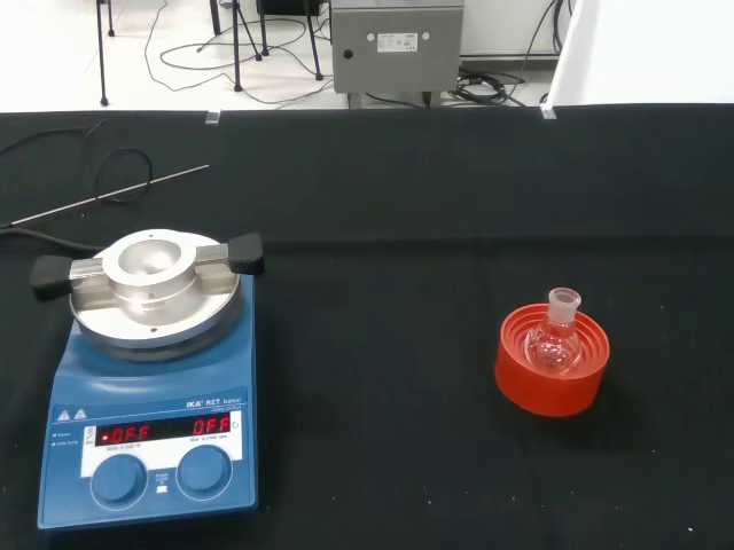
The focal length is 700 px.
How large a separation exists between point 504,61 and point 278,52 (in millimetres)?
951

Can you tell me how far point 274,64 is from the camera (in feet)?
9.56

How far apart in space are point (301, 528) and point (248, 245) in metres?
0.24

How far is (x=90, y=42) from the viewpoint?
3039 mm

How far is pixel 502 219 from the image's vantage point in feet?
2.77

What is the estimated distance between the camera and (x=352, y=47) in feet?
7.77

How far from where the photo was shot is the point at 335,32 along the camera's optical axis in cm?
233.4

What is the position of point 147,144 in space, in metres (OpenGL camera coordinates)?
(-0.305, 0.180, -0.968)

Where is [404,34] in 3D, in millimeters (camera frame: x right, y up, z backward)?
(115, 805, -2345)

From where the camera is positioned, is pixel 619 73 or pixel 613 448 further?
pixel 619 73

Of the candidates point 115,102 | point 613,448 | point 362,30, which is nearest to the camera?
point 613,448

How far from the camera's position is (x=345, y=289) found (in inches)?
29.33

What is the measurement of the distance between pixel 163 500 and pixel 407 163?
56.0 centimetres

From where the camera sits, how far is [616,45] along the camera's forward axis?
5.431 ft

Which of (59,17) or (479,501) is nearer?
(479,501)

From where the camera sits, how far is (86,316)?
1.938 ft

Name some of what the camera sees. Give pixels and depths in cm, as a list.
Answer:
- flask (553, 339): 61.6 cm
- stand (548, 394): 60.4 cm

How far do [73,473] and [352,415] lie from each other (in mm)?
226
